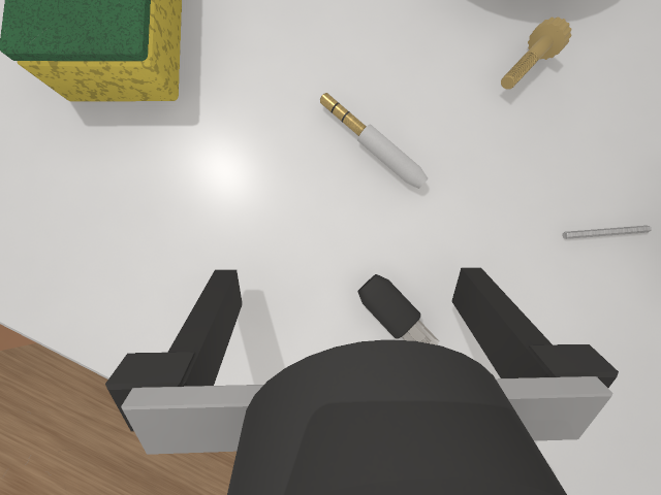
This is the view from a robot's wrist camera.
estimated depth of the bolt seen at column 544, row 41	15.6cm
Euclidean distance the spot at column 381, row 13 to the plug seen at column 394, row 310	17.2cm
the plug seen at column 394, row 310 z distance from camera	13.7cm
direct distance the bolt seen at column 544, row 41–the spot at column 301, row 173	15.1cm
front-most of the spot at column 381, row 13, the spot at column 20, row 260	the spot at column 20, row 260
distance from camera to the spot at column 72, row 418	29.8cm
distance from the spot at column 63, row 40 to the spot at column 72, row 418	35.4cm
the spot at column 63, row 40 observed depth	12.2cm
